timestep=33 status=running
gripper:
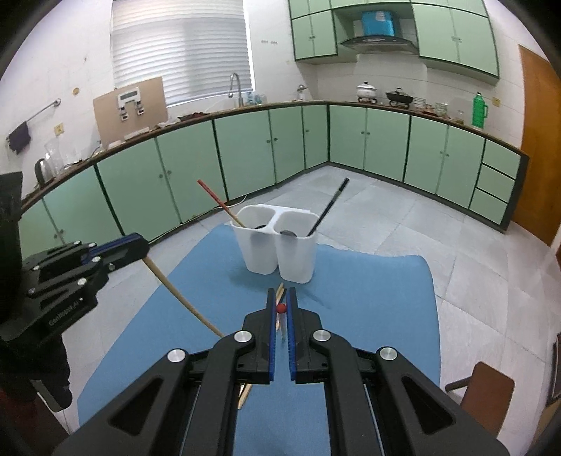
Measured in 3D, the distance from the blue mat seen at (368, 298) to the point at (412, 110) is 2.21 m.
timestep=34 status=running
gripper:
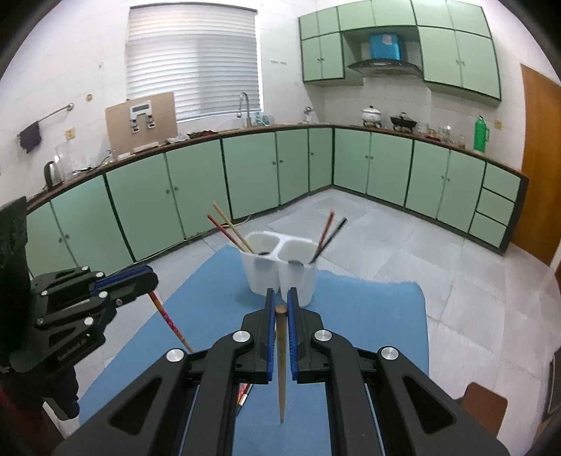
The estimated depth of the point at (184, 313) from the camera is 0.43 m.
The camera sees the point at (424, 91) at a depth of 1.57 m.
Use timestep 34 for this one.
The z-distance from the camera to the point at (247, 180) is 1.72 m.
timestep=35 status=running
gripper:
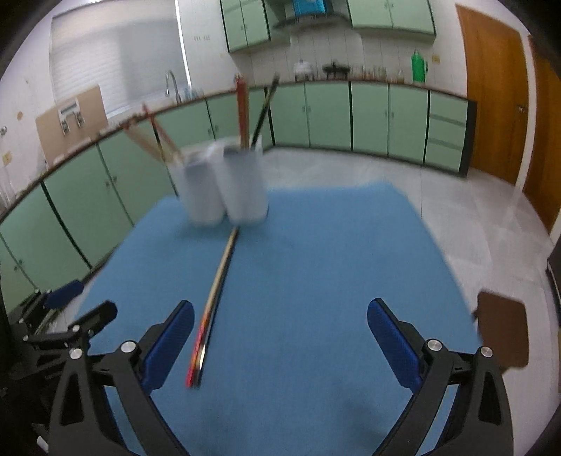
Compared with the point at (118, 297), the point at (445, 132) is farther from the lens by 1.05 m.
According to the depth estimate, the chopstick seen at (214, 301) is 0.23 m from the camera.
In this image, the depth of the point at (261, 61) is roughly 2.22 m.
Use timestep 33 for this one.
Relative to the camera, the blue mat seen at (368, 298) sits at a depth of 0.37 m.
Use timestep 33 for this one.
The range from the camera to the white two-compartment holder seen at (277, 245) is 0.37 m.
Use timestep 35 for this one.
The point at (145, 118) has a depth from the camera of 1.09 m.
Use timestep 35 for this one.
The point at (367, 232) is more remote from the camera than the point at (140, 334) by 0.09 m.
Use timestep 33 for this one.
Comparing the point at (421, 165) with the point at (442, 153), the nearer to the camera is the point at (442, 153).
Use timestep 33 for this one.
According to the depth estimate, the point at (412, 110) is 1.59 m from the camera.
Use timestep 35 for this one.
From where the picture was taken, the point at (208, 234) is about 0.34 m away.
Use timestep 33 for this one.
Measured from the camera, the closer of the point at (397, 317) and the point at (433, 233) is the point at (397, 317).
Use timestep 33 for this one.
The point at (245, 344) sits 0.07 m from the camera.
